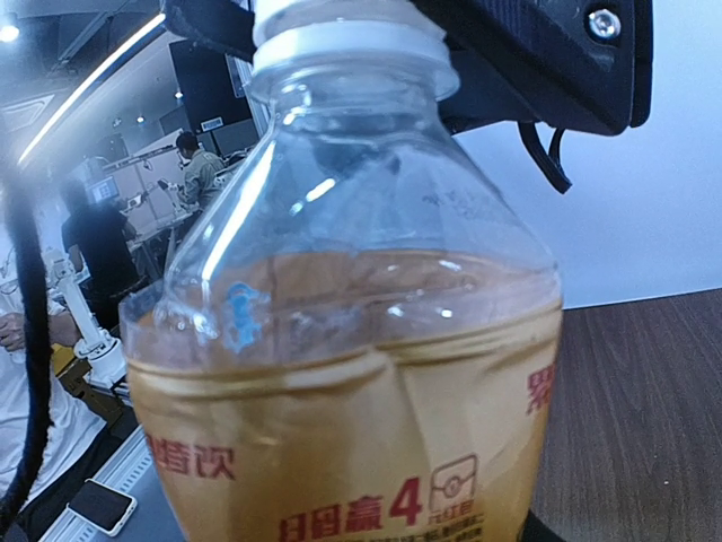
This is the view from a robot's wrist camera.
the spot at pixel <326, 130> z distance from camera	0.2 feet.
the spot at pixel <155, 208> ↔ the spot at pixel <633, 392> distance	12.3 feet.
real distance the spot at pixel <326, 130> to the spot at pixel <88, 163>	13.1 feet.
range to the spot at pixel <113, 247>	8.7 feet.
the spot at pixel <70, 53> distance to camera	9.2 feet.
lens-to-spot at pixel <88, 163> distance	9.5 feet.
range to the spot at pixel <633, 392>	1.3 feet.
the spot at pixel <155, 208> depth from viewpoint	10.6 feet.
